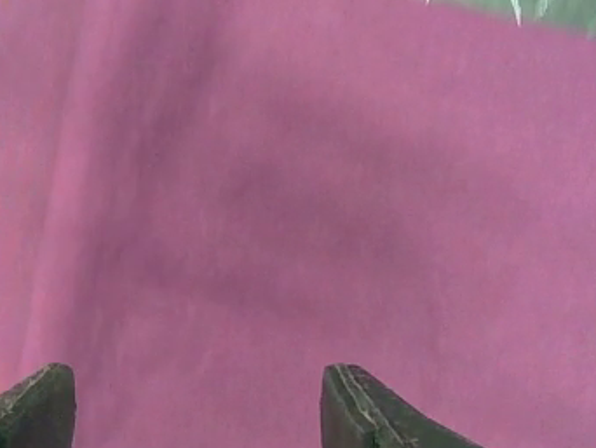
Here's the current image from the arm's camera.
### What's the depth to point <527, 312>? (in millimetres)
240

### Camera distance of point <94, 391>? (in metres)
0.238

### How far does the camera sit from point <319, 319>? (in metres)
0.238

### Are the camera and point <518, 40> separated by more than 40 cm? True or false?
False

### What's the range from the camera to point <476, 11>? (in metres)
0.227

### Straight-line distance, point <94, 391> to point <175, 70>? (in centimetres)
11.5

